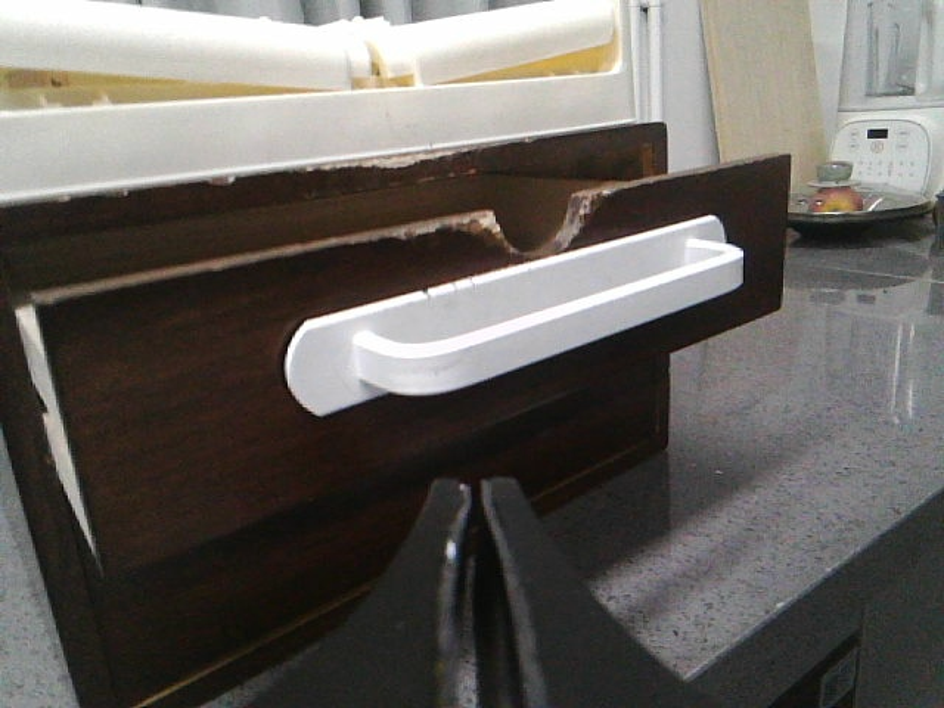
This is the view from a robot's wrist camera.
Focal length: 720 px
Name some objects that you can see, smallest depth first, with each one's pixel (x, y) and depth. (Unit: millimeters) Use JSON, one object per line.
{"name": "dark wooden drawer box", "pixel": [195, 527], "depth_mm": 207}
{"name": "white paper roll", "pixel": [99, 37], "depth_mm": 241}
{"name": "white paper roll", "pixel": [452, 47], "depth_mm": 330}
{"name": "black plate", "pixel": [881, 202], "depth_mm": 1113}
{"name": "red apple", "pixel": [838, 198], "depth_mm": 1133}
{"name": "white blender", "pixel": [891, 112], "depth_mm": 1281}

